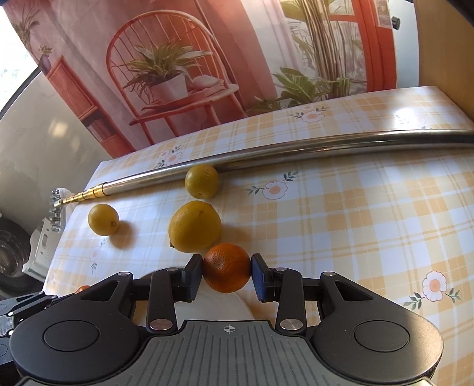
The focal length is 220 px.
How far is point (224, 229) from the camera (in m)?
0.269
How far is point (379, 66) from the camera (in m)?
0.408
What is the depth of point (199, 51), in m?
0.531
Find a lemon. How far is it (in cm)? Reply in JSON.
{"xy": [195, 225], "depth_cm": 22.9}
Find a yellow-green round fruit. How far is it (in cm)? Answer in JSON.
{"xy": [201, 181], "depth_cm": 28.3}
